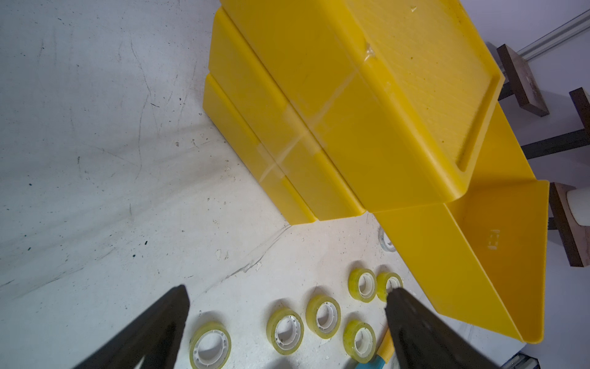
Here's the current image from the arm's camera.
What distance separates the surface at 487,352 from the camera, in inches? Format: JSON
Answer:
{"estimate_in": 18.0}
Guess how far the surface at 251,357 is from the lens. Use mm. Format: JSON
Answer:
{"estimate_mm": 252}
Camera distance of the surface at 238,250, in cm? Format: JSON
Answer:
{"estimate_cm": 27.4}
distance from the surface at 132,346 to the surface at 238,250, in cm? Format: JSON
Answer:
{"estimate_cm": 21.7}
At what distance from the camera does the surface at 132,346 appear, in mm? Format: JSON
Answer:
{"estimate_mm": 62}
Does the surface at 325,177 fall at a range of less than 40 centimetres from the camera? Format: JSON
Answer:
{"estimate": true}
